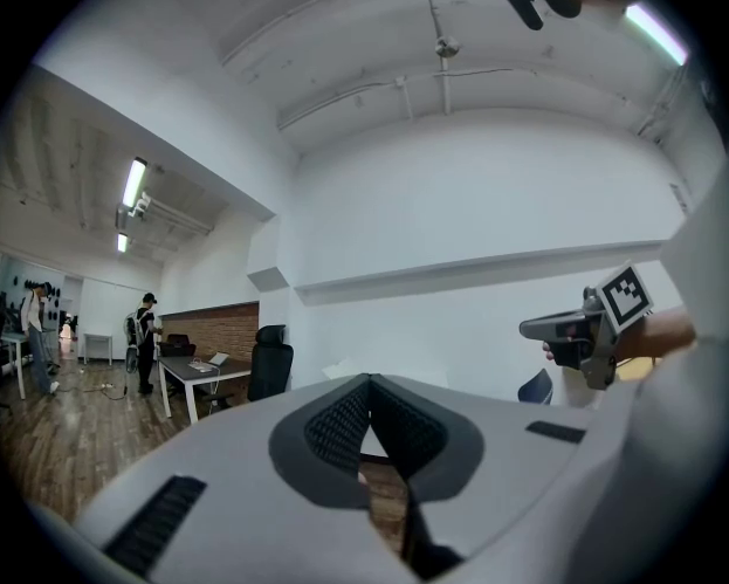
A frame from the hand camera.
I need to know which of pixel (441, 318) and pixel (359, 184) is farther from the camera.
Pixel (359, 184)

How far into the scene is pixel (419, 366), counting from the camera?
About 112.7 cm

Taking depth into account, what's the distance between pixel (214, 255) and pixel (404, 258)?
About 269.8 cm

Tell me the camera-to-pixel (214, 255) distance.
About 213.1 cm

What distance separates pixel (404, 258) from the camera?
About 111.8 cm

